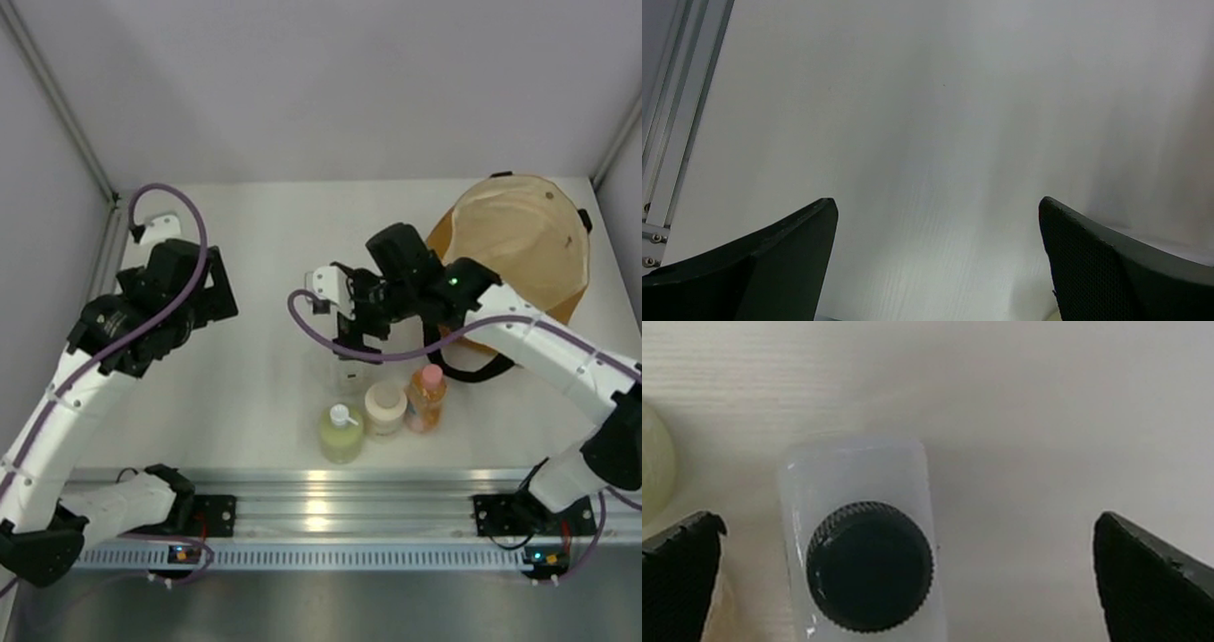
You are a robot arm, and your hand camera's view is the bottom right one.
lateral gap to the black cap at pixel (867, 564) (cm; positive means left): 1.0
